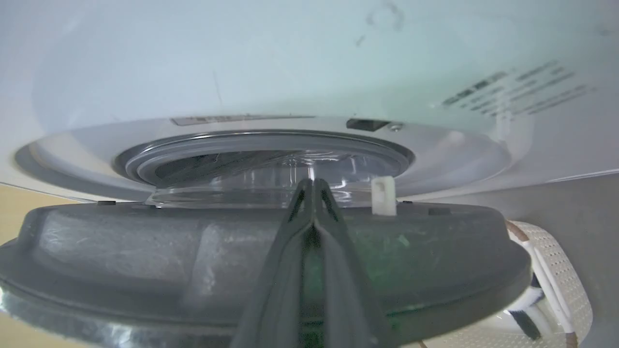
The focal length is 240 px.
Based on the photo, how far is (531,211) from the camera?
0.431m

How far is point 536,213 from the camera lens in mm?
424

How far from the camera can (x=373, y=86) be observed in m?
0.065

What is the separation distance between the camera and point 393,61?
5.7 cm

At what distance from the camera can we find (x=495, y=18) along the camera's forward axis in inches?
1.75

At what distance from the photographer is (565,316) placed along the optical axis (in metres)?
0.268

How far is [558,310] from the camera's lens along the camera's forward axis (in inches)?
10.61

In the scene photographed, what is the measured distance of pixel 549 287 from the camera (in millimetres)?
282
